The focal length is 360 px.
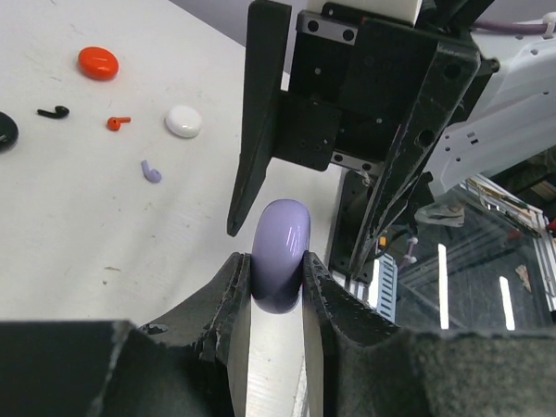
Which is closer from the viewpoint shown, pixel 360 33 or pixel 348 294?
pixel 348 294

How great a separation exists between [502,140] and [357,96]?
300 mm

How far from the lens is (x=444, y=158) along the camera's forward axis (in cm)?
43.5

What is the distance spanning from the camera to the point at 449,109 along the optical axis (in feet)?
0.576

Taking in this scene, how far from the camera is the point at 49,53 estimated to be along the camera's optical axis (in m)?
0.471

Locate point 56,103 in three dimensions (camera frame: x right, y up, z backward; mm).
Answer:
(-269, 127, -438)

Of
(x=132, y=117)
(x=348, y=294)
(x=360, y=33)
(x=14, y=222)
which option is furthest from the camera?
(x=132, y=117)

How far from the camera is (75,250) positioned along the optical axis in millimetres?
362

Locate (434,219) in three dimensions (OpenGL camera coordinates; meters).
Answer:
(0.287, -0.020, -0.666)

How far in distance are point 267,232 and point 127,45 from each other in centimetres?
52.3

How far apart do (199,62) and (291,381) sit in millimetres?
494

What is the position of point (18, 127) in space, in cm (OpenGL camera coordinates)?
(-27.9, 8.7, -38.7)

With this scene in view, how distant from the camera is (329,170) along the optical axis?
605 mm

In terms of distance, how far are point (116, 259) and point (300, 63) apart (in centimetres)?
28.4

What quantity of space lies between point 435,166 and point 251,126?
318 mm

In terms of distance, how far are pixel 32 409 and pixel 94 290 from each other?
36.4 centimetres

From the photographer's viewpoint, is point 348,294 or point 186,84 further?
point 186,84

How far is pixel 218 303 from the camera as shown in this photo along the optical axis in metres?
0.090

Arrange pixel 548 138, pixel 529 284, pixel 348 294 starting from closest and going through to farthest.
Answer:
pixel 348 294 → pixel 548 138 → pixel 529 284

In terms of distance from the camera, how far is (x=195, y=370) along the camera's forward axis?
49 millimetres

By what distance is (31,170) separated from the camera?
0.384 m

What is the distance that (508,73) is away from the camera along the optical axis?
0.295m

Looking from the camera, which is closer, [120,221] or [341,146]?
[341,146]
